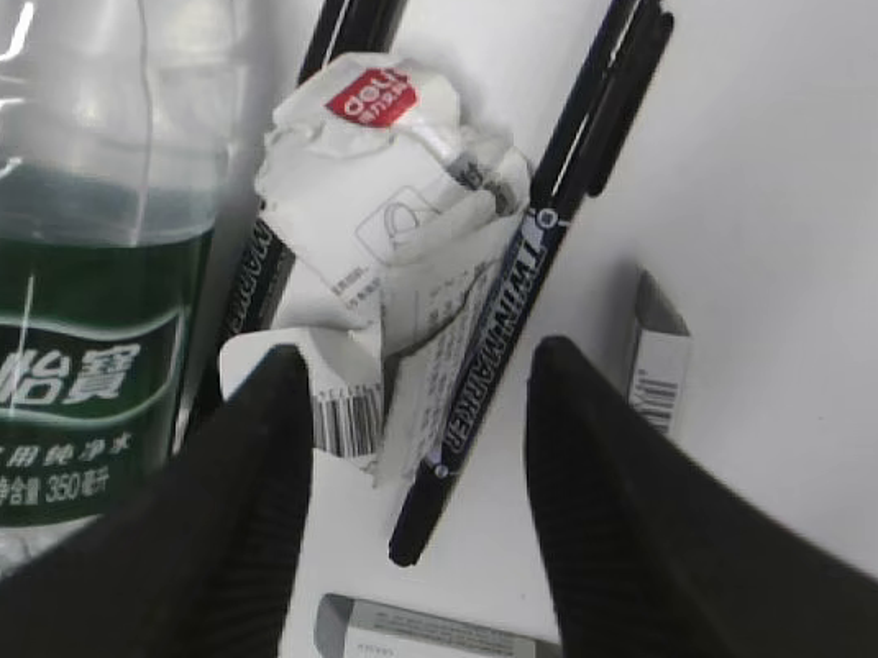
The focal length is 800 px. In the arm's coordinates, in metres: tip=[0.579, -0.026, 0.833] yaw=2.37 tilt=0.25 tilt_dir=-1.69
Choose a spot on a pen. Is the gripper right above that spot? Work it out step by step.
Pen: at (550, 230)
Spot straight below the gripper: (436, 344)
Gap right in the image ≈ 0.020 m
Gap up in the image ≈ 0.015 m
Image right, in the arm's axes = (cos(yaw), sin(yaw)) = (cos(2.37), sin(2.37)) = (-0.717, 0.697)
Image up, in the arm's axes = (-sin(yaw), cos(yaw)) = (-0.697, -0.717)
Move = gap right * image right + gap up * image up = 0.020 * (-0.717, 0.697) + 0.015 * (-0.697, -0.717) = (-0.025, 0.003) m
Target = tip + move = (0.579, -0.026) + (-0.025, 0.003) = (0.554, -0.023) m
Length of the move = sqrt((-0.025)^2 + 0.003^2) = 0.025 m
Lined up (within 0.02 m)? 0.025 >= 0.02, so no
